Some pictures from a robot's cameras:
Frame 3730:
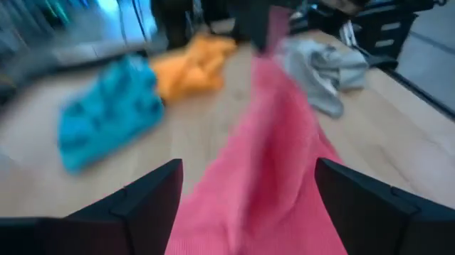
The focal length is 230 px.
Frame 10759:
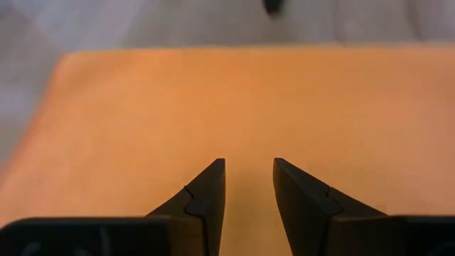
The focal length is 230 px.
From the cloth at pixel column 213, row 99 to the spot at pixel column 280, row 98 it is 44 mm.
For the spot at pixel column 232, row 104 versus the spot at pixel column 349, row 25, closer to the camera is the spot at pixel column 232, row 104.
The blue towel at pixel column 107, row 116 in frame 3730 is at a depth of 378 mm.
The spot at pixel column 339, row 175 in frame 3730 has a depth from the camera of 87 mm.
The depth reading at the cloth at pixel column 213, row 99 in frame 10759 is 154 mm.
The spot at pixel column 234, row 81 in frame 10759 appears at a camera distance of 157 mm.
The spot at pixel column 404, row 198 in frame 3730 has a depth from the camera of 66 mm.
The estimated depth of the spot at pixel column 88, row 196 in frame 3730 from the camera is 285 mm.
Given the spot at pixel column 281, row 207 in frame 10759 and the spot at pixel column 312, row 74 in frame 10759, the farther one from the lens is the spot at pixel column 312, row 74 in frame 10759.
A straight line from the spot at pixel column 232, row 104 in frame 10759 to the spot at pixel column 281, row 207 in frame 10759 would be 77 mm long.
